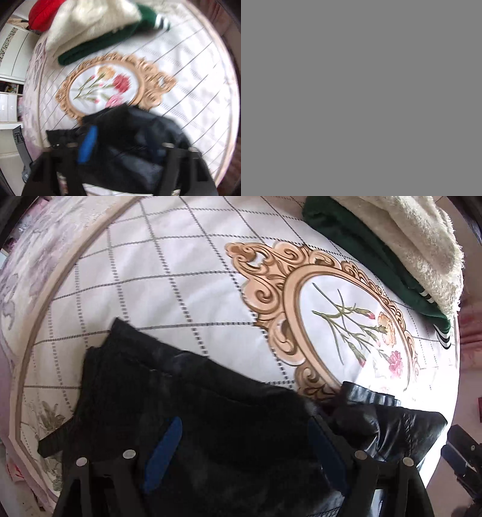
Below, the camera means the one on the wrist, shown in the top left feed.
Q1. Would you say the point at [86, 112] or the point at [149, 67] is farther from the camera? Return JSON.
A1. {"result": "point at [86, 112]"}

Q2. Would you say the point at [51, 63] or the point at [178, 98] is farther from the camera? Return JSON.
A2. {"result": "point at [51, 63]"}

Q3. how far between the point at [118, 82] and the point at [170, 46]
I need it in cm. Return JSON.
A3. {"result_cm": 16.9}

